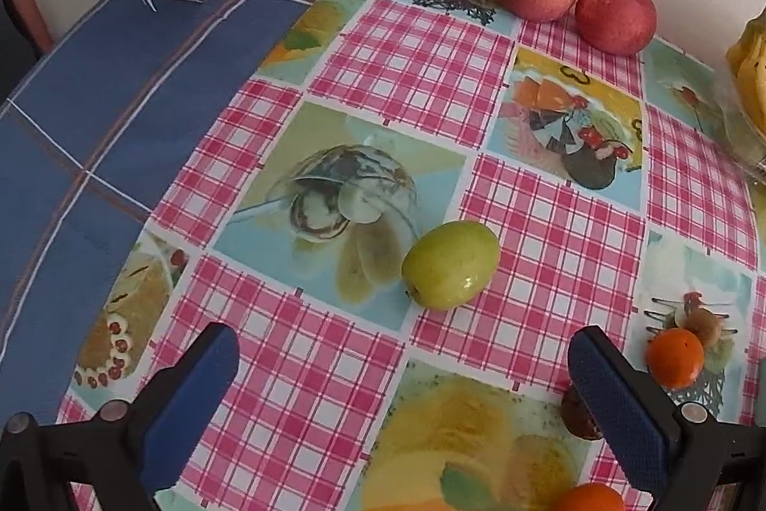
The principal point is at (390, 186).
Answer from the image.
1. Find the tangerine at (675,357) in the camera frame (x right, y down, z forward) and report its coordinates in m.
(0.150, 0.081, 0.168)
